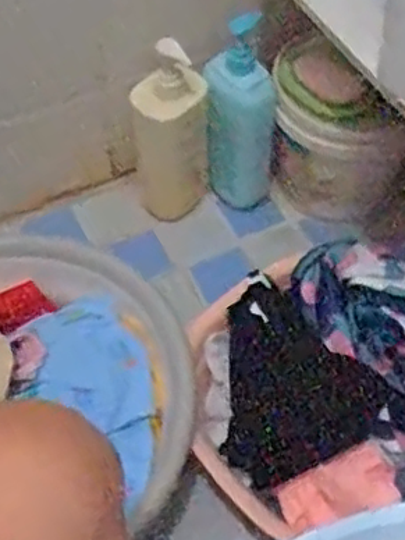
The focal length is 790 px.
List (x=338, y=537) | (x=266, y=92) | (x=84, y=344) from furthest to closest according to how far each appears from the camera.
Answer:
(x=266, y=92) → (x=84, y=344) → (x=338, y=537)

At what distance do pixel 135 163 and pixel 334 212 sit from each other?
26.1cm

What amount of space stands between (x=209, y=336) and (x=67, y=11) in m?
0.358

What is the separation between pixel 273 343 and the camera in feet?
2.507

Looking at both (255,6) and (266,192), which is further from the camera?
(266,192)

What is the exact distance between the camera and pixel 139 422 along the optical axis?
2.600 ft

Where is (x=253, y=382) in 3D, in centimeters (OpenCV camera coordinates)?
(4.9, 10.4, 75.5)

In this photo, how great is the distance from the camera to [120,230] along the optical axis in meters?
1.062

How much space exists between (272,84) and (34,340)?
391mm

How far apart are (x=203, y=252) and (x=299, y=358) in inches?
13.78

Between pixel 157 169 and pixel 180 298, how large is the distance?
7.18 inches

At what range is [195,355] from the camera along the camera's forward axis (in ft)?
2.660

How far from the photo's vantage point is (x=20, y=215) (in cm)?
104.5

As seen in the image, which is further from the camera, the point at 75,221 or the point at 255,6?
the point at 75,221

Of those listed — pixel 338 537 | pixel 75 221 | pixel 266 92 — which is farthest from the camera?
pixel 75 221

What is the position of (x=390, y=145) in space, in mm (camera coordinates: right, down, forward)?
(221, -146, 911)

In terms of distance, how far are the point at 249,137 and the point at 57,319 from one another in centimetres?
33.1

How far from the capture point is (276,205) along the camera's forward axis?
3.324 ft

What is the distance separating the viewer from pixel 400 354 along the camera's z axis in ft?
2.311

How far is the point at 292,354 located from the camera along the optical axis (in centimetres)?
74.6

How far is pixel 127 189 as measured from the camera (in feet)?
3.406

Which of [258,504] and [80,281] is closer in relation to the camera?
[258,504]

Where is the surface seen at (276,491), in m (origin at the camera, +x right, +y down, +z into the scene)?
(0.068, 0.199, 0.736)
